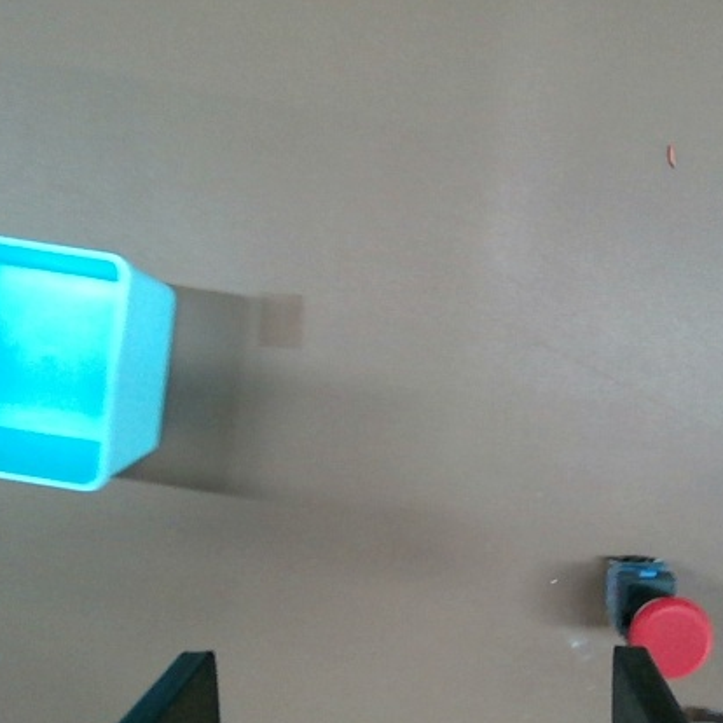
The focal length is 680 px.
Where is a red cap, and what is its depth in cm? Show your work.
Location: (671, 627)
Endpoints: (642, 606), (703, 661)
Size in pixels = sqrt((703 - 642)^2 + (661 - 606)^2) = 82 px
Physical size: about 3.8 cm
Depth = focal length * physical size / size in pixels = 680 * 3.8 / 82 = 31.5 cm
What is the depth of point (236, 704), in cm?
38.8
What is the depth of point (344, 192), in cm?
36.5
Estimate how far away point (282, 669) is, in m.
0.386
